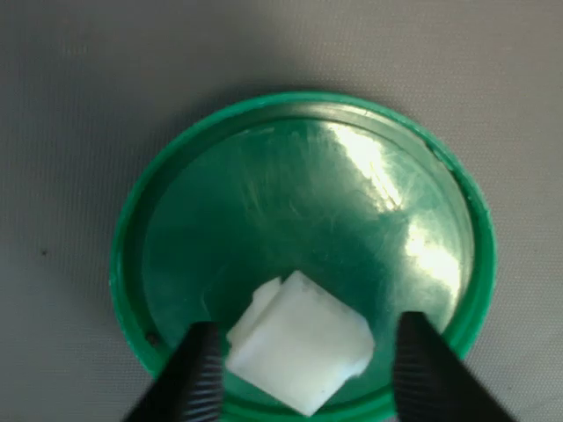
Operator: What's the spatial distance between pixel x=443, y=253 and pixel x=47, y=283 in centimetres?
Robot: 10.6
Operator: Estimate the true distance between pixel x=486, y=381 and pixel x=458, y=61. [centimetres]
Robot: 9.2
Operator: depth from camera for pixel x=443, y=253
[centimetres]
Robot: 13.9
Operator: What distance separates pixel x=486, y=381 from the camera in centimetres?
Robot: 15.9
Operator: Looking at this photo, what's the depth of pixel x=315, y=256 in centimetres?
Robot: 13.9
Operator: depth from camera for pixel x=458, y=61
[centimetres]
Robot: 13.1
